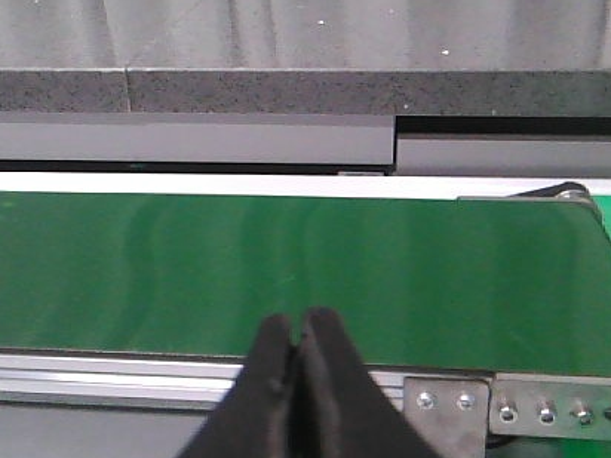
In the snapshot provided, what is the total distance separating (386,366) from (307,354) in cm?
21.3

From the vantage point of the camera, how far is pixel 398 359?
12.14 inches

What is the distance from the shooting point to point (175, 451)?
0.363 meters

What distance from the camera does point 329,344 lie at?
0.101 metres

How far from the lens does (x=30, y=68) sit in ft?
1.978

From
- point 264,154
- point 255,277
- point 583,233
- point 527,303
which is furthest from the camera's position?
point 264,154

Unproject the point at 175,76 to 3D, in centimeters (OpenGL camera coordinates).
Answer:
(-10.7, 12.6, -59.3)

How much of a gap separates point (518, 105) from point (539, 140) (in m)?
0.049

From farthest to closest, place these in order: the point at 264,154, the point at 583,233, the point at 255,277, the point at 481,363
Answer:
1. the point at 264,154
2. the point at 583,233
3. the point at 255,277
4. the point at 481,363

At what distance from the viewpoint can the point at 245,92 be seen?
1.953 ft

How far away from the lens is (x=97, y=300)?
1.148 ft

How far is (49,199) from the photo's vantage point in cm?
44.4

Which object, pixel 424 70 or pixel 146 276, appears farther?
pixel 424 70

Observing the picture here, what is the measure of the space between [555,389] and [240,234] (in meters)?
0.181

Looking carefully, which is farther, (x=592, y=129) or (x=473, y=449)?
(x=592, y=129)

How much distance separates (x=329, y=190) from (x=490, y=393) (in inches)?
12.97

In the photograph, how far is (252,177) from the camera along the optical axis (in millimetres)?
641

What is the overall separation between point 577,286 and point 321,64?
1.042 ft

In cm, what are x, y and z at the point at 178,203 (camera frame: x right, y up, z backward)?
(-7.6, 1.5, -43.4)

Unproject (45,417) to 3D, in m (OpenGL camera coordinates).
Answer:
(-0.134, -0.096, -0.385)

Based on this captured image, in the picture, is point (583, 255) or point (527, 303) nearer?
point (527, 303)

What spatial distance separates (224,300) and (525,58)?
0.376 m

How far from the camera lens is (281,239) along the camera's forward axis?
39.6 centimetres
